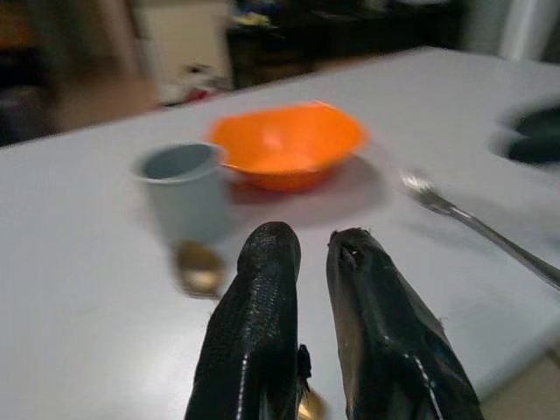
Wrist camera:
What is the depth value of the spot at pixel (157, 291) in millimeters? 305
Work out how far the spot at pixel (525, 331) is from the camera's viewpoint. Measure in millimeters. 248
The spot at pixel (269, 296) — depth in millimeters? 64
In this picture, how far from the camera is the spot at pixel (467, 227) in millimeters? 339
